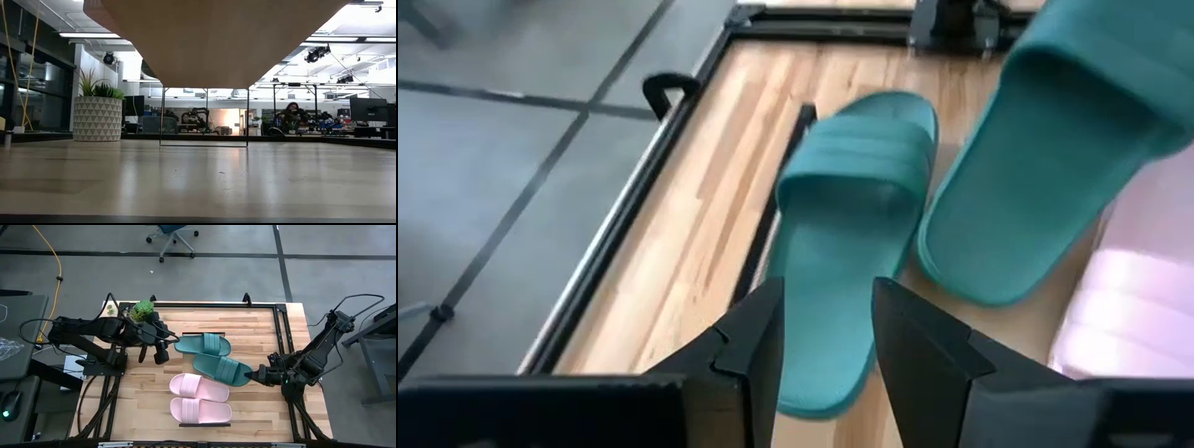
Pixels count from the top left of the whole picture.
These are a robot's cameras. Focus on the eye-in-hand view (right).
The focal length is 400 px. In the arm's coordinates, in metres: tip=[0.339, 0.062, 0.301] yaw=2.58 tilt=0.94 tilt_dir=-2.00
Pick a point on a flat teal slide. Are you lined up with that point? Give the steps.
Flat teal slide: at (852, 224)
Where the gripper would land if lowered straight down: (860, 395)
Error right in the image ≈ 0.003 m
Error up in the image ≈ 0.108 m
Image right, in the arm's axes = (cos(yaw), sin(yaw)) = (cos(2.58), sin(2.58)) = (-0.846, 0.533)
Image up, in the arm's axes = (-sin(yaw), cos(yaw)) = (-0.533, -0.846)
Move = error right * image right + error up * image up = 0.003 * (-0.846, 0.533) + 0.108 * (-0.533, -0.846) = (-0.060, -0.090) m
Goal = tip + move = (0.339, 0.062) + (-0.060, -0.090) = (0.279, -0.028) m
Distance to move = sqrt((-0.060)^2 + (-0.090)^2) = 0.108 m
Lined up (within 0.02 m)? 0.108 >= 0.02, so no
